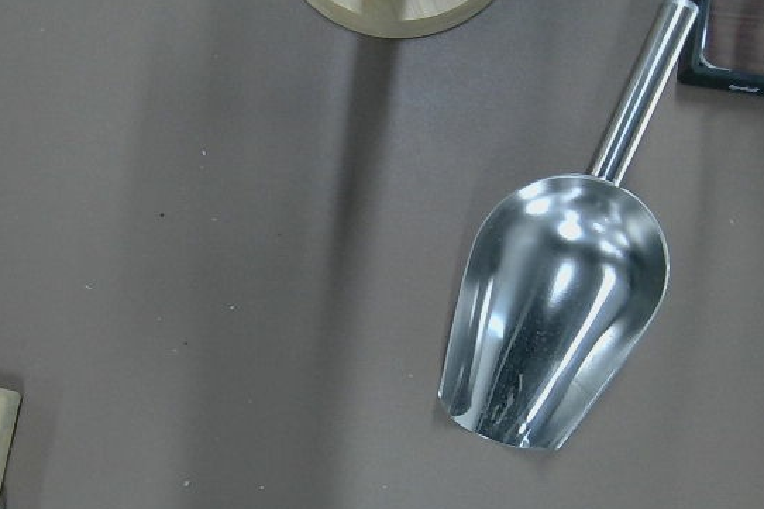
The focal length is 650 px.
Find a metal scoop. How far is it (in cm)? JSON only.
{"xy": [564, 278], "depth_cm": 34.2}
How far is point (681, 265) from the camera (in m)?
0.368
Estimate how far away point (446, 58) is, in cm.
37.9
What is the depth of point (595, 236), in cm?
34.1
